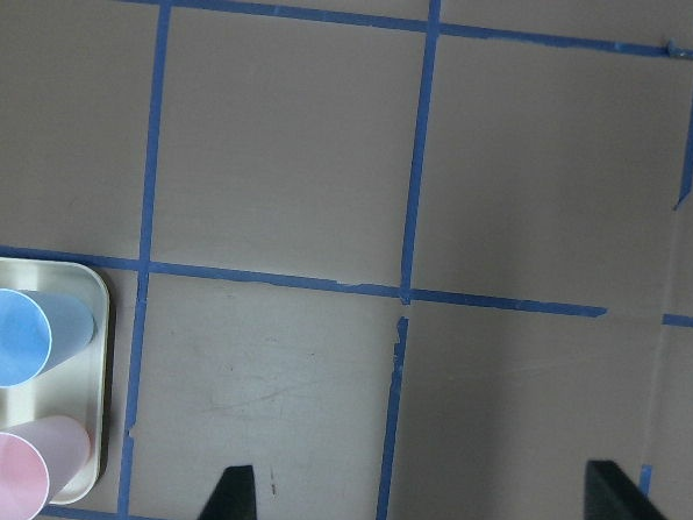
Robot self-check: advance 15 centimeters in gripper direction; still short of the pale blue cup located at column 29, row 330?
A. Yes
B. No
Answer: A.
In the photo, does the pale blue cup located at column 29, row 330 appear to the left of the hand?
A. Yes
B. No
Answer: A.
